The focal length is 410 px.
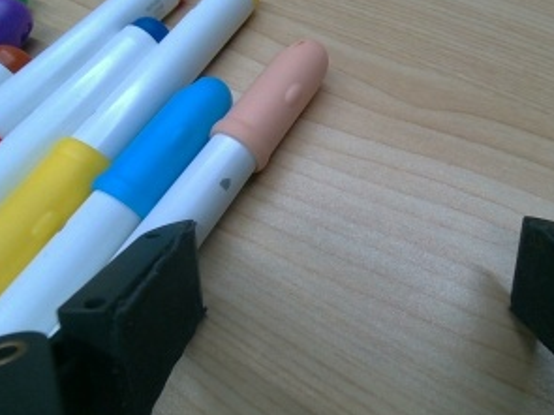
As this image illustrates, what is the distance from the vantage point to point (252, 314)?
0.332ft

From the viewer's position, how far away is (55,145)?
110 millimetres

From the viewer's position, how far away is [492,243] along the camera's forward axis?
0.10 meters

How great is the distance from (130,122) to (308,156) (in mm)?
50

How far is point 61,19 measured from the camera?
0.16m

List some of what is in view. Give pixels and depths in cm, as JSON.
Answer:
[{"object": "pink-capped marker", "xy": [282, 91], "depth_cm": 11.8}]

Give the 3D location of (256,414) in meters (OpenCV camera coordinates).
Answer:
(-0.004, 0.046, 0.090)

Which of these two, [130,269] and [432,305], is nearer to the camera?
[130,269]

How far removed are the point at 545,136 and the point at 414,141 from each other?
42mm

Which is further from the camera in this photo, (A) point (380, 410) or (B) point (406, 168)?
(B) point (406, 168)

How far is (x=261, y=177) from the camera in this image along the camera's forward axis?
12.1cm

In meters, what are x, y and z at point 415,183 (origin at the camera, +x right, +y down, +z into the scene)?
(0.040, -0.007, 0.115)

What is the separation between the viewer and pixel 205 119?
11.3cm

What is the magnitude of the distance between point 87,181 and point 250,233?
0.137 ft

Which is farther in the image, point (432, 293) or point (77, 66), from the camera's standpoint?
point (77, 66)

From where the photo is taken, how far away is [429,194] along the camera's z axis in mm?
113

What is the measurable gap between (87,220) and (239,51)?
8.7cm

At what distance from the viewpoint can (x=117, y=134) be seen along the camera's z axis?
0.362ft
